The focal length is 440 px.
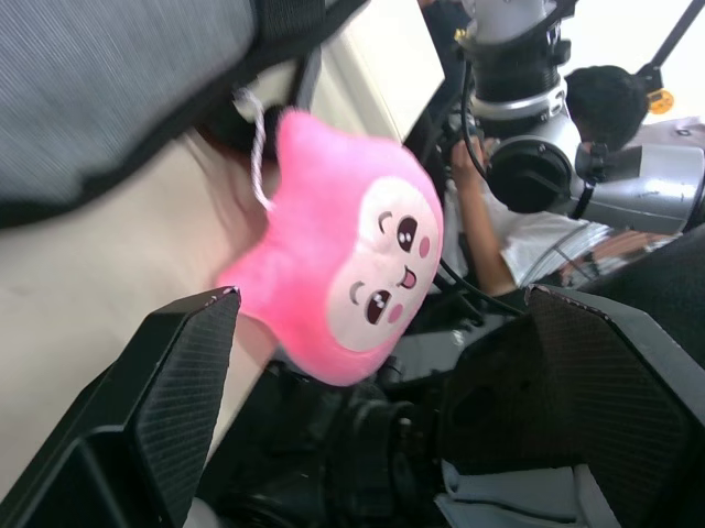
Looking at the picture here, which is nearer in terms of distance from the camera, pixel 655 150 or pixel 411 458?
pixel 411 458

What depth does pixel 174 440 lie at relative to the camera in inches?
2.69

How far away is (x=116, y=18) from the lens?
0.334ft

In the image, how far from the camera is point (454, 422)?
255 millimetres

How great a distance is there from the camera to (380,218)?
0.168m

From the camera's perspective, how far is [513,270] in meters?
1.073

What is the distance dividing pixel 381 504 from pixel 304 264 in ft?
0.529

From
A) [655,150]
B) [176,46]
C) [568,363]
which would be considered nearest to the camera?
[568,363]

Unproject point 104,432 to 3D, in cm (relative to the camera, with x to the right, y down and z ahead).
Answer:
(-3.2, 2.2, 5.6)

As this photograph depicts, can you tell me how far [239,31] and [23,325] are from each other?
106 millimetres

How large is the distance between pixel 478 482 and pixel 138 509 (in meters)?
0.200

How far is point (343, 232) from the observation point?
161mm

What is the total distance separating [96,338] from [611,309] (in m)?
0.127

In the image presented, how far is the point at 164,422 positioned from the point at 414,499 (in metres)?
0.212

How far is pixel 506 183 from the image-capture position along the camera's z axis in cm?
35.2

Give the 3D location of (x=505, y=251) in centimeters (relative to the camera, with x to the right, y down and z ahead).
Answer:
(39.1, -3.7, 109.0)

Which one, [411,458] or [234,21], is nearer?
[234,21]

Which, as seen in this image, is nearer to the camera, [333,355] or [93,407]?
[93,407]

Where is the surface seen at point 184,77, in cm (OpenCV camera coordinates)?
(-4.6, -5.2, 11.9)

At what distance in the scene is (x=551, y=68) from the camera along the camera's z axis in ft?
1.011

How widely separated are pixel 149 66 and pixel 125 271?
0.198 feet

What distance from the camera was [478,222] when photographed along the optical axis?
1.118 metres

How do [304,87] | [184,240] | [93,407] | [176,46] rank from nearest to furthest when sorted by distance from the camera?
1. [93,407]
2. [176,46]
3. [184,240]
4. [304,87]
